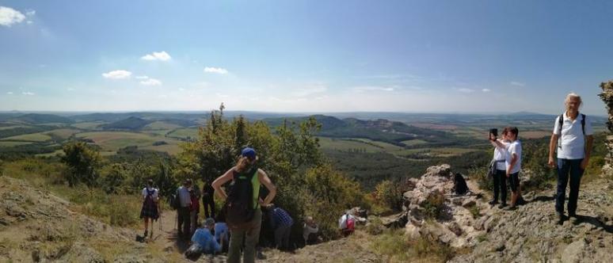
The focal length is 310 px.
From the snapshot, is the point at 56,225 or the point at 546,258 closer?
the point at 546,258

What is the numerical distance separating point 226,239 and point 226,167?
367 centimetres

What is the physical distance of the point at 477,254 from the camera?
275 inches

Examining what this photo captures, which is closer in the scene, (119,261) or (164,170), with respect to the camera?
(119,261)

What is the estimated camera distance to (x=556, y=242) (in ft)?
18.9

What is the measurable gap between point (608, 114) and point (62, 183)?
2380 centimetres

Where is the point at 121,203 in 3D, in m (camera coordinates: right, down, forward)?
(-7.55, 2.93, 12.77)

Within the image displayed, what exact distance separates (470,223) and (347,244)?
12.1 ft

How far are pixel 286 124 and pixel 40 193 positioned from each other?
26.8m

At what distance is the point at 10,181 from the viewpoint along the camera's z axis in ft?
32.2

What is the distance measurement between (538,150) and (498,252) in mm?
8542

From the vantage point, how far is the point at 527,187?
10.5 m

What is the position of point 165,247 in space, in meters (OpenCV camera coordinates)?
(-4.07, 3.36, 9.05)

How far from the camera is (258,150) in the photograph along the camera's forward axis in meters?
12.9

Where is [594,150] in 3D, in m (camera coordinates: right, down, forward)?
(19.08, 1.29, 20.73)

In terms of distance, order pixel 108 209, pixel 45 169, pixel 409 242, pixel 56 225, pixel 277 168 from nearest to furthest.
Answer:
pixel 56 225
pixel 409 242
pixel 108 209
pixel 277 168
pixel 45 169

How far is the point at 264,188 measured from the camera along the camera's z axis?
1114cm

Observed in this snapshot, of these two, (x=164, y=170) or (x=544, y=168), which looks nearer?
(x=544, y=168)

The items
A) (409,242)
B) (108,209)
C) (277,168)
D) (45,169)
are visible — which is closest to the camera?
(409,242)

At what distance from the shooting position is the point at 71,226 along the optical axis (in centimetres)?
755

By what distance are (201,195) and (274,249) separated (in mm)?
3261

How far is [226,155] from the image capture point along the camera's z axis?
11.8 metres

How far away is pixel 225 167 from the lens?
11.7 m
